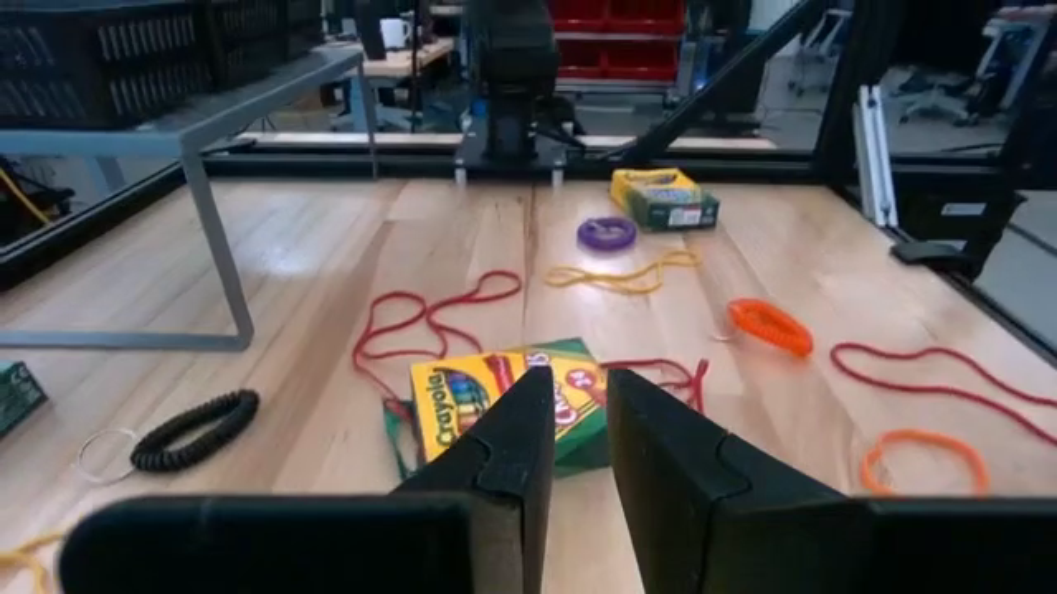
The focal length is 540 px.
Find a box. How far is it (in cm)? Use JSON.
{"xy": [654, 195], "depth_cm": 49.5}
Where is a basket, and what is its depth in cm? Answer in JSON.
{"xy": [101, 63], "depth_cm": 25.0}
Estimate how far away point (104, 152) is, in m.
0.270
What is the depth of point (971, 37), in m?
3.428
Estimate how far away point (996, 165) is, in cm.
59.4
